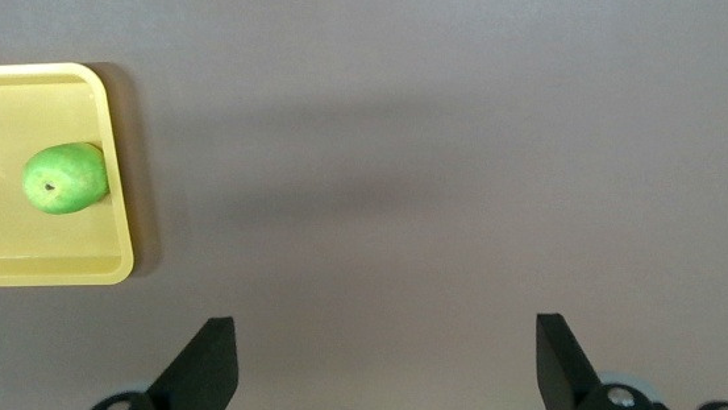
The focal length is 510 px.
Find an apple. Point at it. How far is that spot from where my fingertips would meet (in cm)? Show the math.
Where the fingertips would meet: at (386, 325), depth ≈ 16.4 cm
Apple: at (65, 177), depth ≈ 53.5 cm
Forward = object depth - fingertip depth = 53.5 - 16.4 = 37.1 cm
Right of the fingertips ≈ -36.6 cm
Down from the fingertips ≈ -1.9 cm
Distance = sqrt(forward^2 + right^2 + down^2) = sqrt(37.1^2 + (-36.6)^2 + (-1.9)^2) = 52.1 cm
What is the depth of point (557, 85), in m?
0.548
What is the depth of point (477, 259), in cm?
59.8
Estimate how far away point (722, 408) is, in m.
0.099
